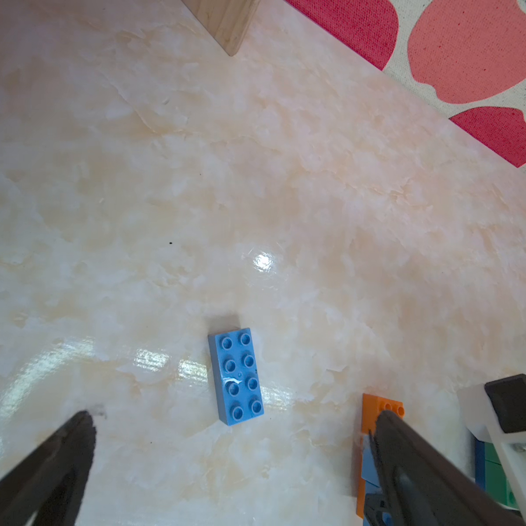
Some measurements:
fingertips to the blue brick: 14.0 centimetres
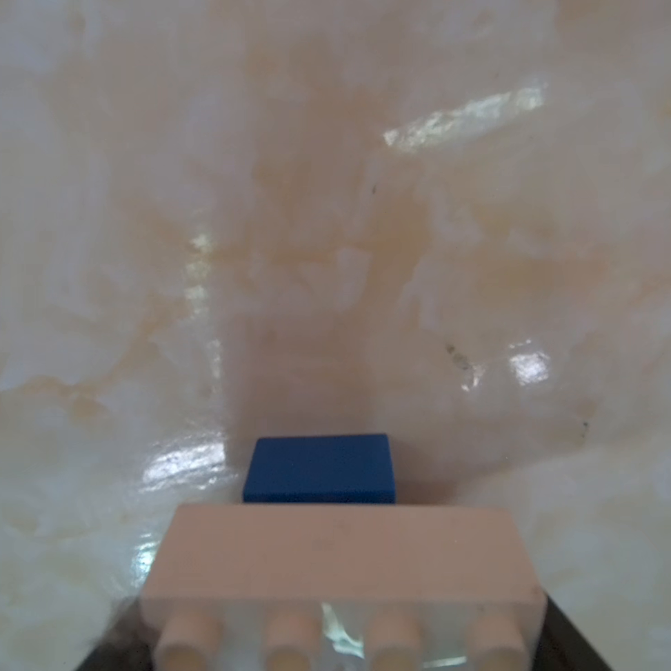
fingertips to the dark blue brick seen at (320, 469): 2.5 centimetres
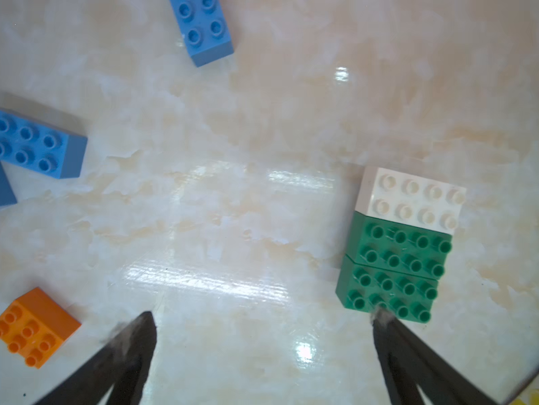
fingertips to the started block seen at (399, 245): 12.1 centimetres
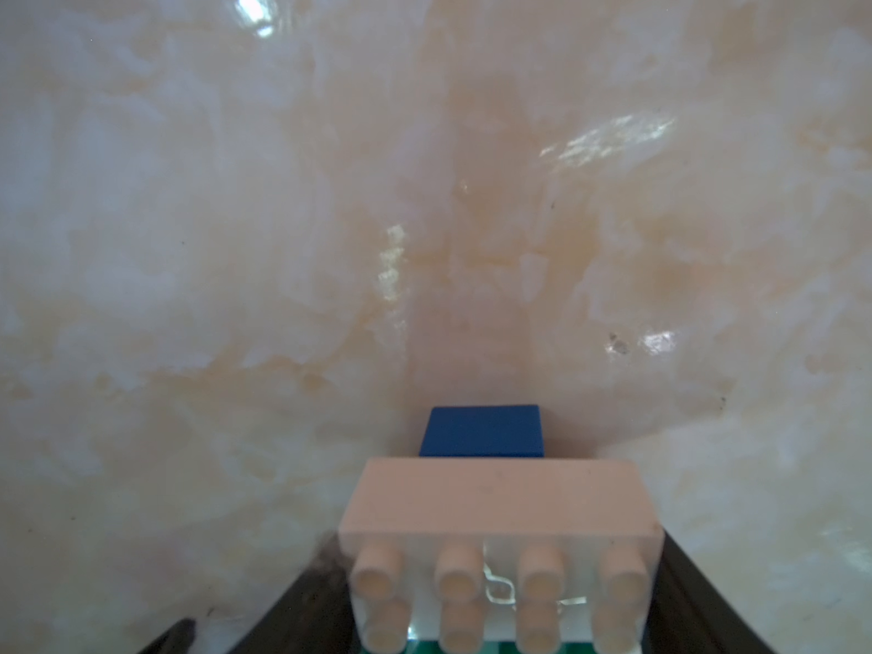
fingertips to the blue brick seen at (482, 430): 2.5 centimetres
